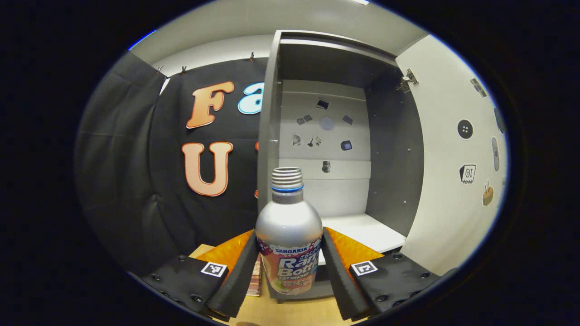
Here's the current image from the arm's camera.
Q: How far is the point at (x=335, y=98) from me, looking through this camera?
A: Maybe 0.532 m.
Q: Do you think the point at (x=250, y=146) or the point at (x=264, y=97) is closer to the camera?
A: The point at (x=264, y=97) sits closer.
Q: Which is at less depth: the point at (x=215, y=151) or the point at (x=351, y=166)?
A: Should be the point at (x=351, y=166).
